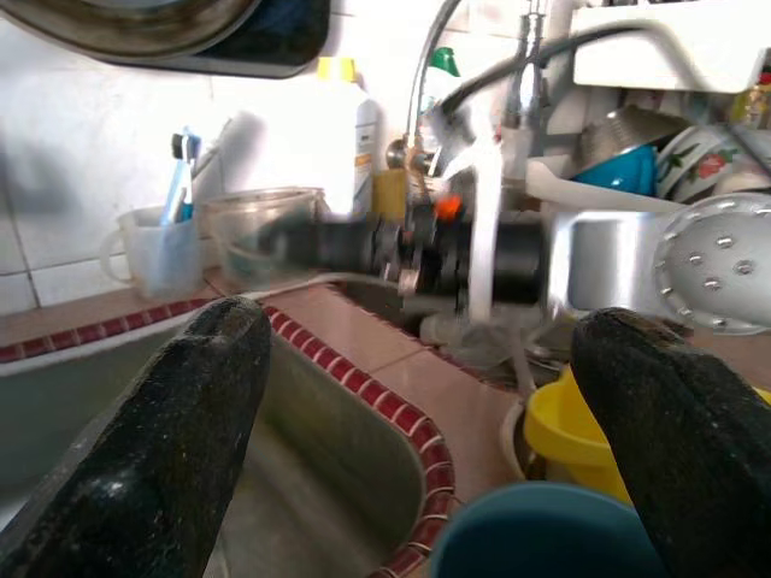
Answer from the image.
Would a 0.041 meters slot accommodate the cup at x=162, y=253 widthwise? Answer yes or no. no
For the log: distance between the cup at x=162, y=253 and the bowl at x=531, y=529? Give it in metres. 0.395
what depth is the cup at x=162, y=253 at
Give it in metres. 0.442
